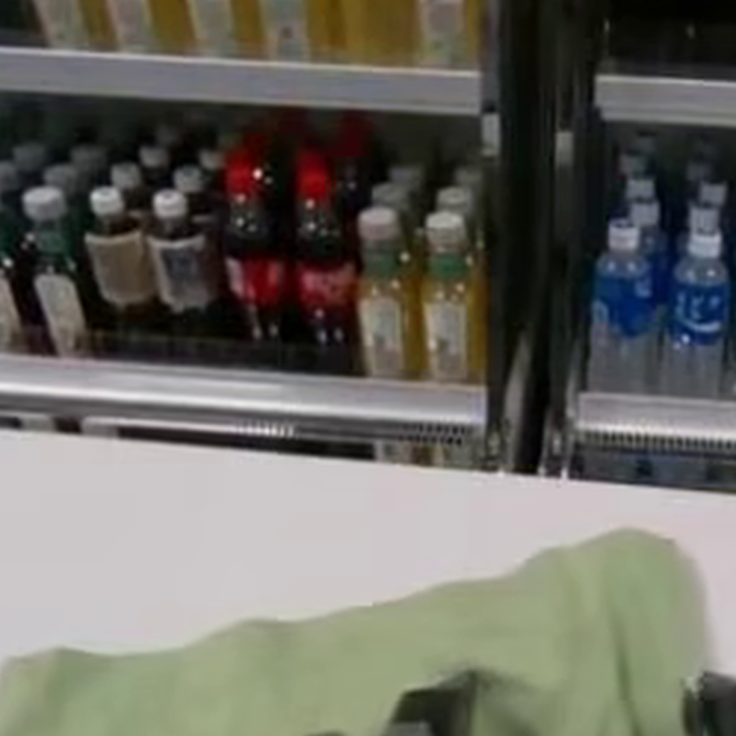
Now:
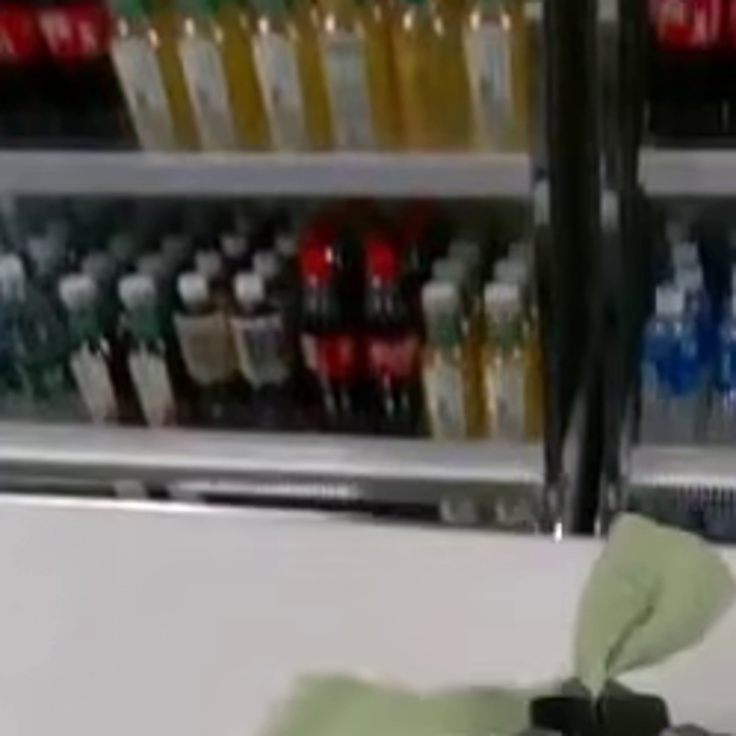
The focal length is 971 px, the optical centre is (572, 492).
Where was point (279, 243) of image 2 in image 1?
[203, 157]
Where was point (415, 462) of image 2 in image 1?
[348, 401]
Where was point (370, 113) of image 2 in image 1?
[306, 14]
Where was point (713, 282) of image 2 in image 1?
[670, 218]
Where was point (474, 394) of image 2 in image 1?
[413, 330]
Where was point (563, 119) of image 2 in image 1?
[517, 31]
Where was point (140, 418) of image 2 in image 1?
[48, 344]
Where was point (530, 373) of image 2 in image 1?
[473, 310]
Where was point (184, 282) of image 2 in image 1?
[97, 195]
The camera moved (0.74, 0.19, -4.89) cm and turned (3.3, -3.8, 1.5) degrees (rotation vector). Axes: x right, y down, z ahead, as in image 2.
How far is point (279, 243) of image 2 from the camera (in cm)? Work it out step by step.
Match in image 1: (203, 157)
Lens distortion: small
Corrected for the turn = (203, 157) rotated by (-3.3, 3.8, -1.5) degrees = (273, 234)
Disparity in y = 234 - 243 = -9 px, too small to triangulate
Estimated depth ≈ 119.8 cm
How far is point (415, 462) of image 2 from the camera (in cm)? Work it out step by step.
Match in image 1: (348, 401)
Lens distortion: small
Corrected for the turn = (348, 401) rotated by (-3.3, 3.8, -1.5) degrees = (414, 463)
Disparity in x = 414 - 415 = -1 px, too small to triangulate
Estimated depth ≈ 111.6 cm
